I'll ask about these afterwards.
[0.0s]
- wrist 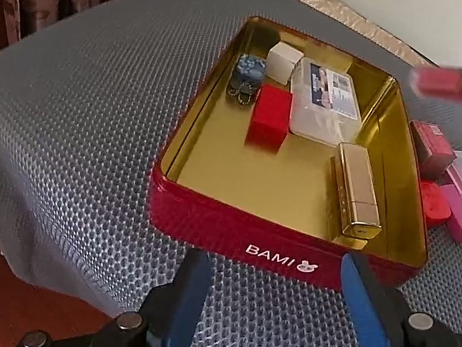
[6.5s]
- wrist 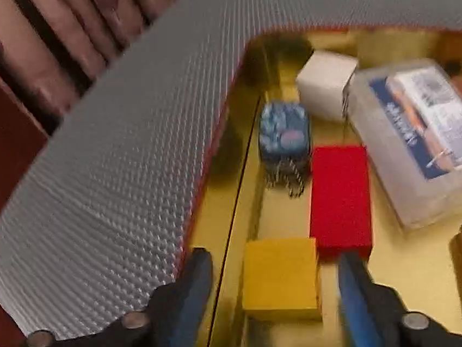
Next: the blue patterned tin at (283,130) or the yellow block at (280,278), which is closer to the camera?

the yellow block

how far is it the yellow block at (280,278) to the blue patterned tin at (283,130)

8.2 cm

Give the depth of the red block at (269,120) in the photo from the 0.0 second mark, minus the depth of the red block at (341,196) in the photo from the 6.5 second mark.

12.1 cm

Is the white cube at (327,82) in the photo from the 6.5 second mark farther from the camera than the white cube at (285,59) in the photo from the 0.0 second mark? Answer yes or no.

no

